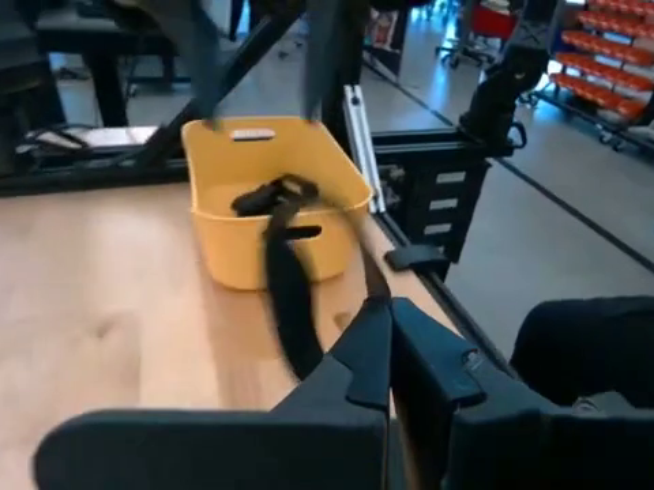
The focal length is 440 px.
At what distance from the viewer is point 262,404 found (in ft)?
0.921

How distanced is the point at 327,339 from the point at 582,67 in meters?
3.567

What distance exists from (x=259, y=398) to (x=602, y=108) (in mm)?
3555

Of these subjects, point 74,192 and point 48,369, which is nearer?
point 48,369

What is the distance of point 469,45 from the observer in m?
4.205

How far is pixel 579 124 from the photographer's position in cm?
322.9

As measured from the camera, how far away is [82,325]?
1.072 ft

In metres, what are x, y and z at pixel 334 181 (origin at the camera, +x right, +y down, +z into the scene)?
(0.008, -0.062, 0.433)

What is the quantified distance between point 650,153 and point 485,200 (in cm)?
146.9

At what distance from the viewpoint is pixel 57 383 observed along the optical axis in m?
0.286

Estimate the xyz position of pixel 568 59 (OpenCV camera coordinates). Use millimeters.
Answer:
(1792, -1378, 3179)

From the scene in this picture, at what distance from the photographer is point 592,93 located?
302.9 centimetres

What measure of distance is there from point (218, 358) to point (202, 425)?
0.289 meters

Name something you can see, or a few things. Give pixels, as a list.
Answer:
- black rubber band (292, 278)

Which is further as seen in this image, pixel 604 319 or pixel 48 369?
pixel 604 319

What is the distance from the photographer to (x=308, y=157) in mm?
481

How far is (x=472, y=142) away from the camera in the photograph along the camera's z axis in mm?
623

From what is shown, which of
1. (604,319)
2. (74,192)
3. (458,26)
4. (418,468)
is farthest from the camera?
(458,26)
